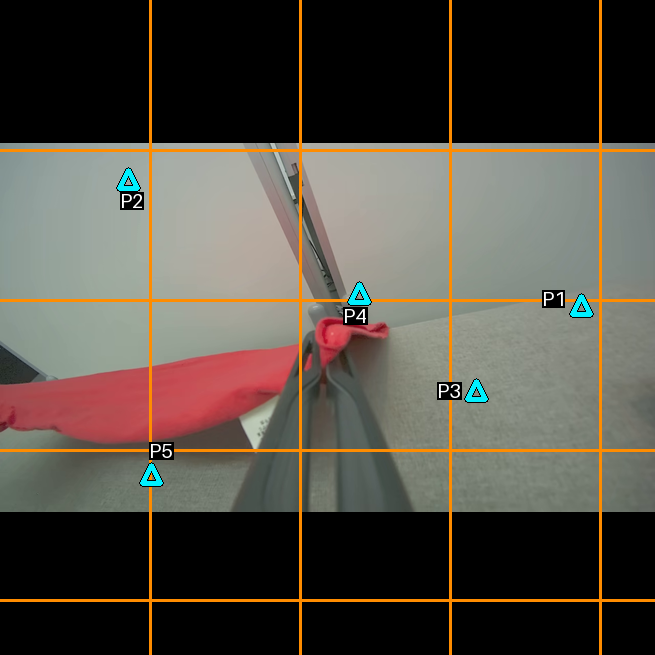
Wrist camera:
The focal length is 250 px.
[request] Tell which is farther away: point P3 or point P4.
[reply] point P4
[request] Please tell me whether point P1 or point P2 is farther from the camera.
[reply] point P2
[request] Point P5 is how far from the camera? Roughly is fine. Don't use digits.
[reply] nineteen centimetres
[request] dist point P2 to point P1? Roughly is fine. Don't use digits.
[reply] sixty-five centimetres
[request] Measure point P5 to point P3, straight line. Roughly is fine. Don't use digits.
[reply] twenty-five centimetres
